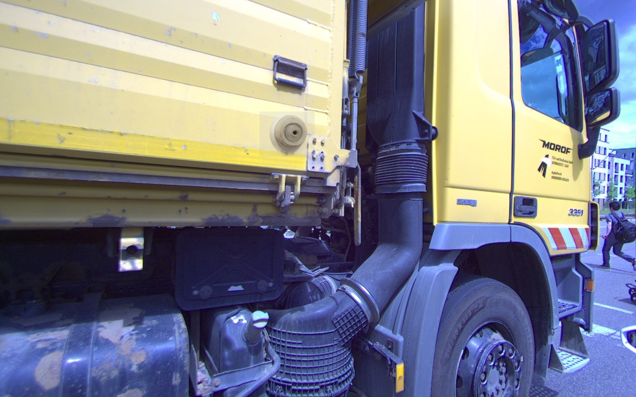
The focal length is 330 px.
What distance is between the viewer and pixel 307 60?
1.17 metres

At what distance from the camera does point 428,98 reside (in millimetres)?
1507

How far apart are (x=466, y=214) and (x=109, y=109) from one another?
5.05 ft

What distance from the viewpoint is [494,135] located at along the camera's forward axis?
1631 mm

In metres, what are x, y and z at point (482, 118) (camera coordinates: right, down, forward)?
(0.77, -0.37, 1.55)

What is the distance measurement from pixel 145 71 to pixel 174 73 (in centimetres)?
10

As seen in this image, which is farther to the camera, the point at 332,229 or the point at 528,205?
the point at 332,229

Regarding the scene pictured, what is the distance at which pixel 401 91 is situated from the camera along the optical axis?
1683 mm

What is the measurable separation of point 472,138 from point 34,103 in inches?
68.3

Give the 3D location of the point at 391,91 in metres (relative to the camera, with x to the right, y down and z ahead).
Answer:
(0.38, -0.56, 1.73)

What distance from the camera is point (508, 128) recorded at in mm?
1849

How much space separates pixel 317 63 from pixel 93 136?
2.64 ft

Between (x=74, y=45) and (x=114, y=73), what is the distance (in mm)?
132

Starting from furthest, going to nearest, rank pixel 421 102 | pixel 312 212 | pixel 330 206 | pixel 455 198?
pixel 312 212 > pixel 330 206 > pixel 421 102 > pixel 455 198

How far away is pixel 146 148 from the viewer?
4.00ft

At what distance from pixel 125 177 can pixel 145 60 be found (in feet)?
1.43

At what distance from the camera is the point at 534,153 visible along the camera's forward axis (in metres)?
2.02

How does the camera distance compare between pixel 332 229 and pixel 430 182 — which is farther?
pixel 332 229

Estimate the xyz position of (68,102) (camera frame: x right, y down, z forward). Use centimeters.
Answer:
(-82, -31, 106)

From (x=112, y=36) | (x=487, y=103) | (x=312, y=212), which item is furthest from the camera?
(x=312, y=212)

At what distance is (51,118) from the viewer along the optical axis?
104 centimetres

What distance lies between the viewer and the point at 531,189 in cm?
200

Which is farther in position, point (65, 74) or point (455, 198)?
point (455, 198)
